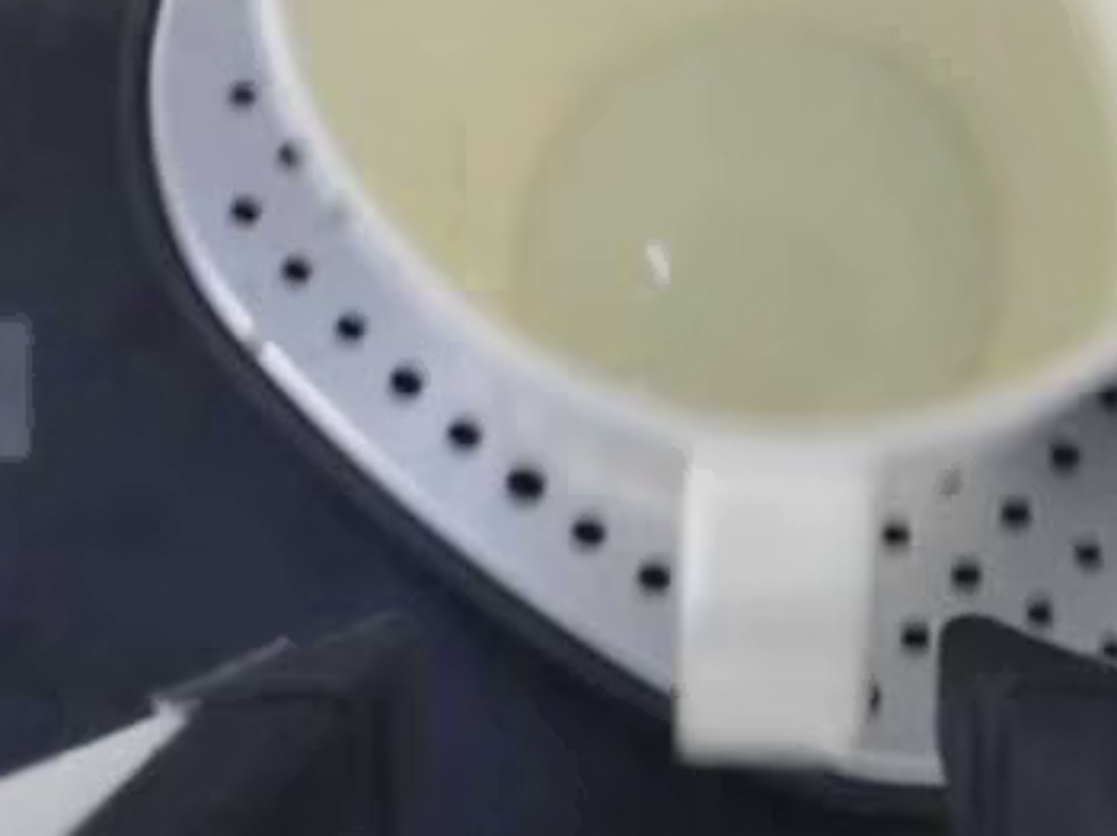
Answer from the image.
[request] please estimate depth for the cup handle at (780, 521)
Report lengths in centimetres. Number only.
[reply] 15
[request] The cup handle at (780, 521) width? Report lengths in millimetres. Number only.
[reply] 14
